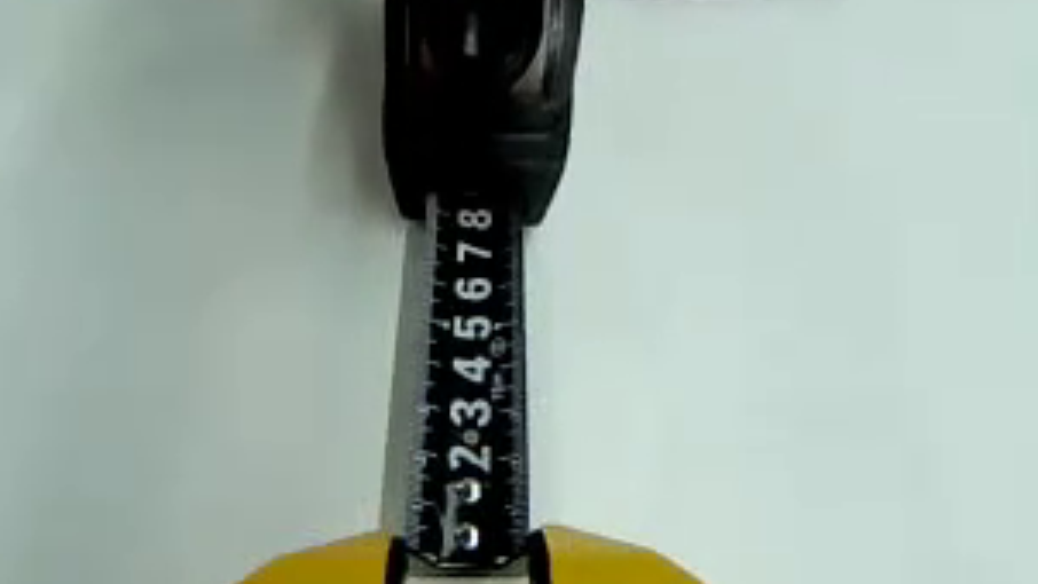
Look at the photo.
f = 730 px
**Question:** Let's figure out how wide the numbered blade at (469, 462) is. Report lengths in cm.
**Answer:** 2.1 cm

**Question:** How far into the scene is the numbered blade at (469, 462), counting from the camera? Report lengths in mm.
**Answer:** 134 mm

